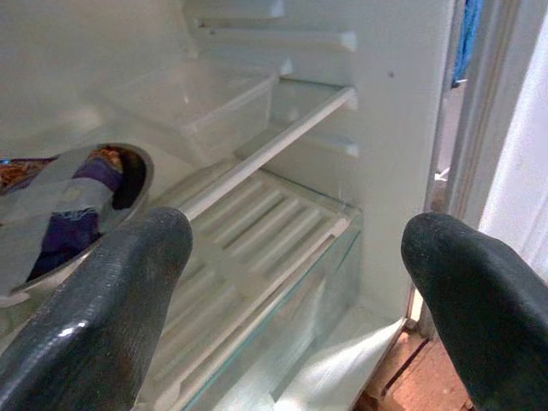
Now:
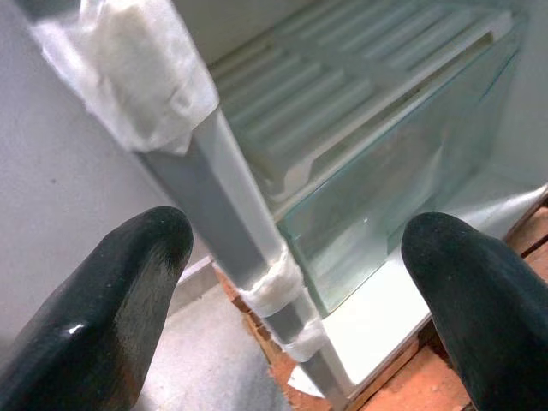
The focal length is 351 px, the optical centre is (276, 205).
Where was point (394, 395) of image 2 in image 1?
out of view
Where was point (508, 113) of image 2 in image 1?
[365, 265]
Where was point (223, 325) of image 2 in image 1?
out of view
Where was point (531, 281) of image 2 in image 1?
on the gripper
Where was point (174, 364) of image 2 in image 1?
out of view
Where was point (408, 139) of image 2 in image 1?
[276, 321]
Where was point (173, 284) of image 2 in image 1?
on the gripper
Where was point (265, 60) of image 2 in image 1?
hidden
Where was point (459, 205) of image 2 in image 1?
[337, 341]
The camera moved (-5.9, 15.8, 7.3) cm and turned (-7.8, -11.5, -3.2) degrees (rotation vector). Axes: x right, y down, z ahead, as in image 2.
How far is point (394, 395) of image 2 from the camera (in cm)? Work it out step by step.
In image 1: out of view, so can't triangulate
Estimated depth ≈ 54.0 cm
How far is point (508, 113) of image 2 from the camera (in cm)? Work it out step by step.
In image 1: (365, 265)
Lens distortion: small
With the camera's turn undone = (365, 265) rotated by (7.8, 11.5, 3.2) degrees = (441, 226)
Disparity in y = 226 - 113 = 113 px
Pixels from centre = 226 - 205 = 21 px
Depth = (focal length * move down - pixels from centre * move ahead) / disparity = (351 * 15.8 - 21 * 7.3) / 113 = (5545.8 - 153.3) / 113 = 5392.5 / 113 = 47.7 cm
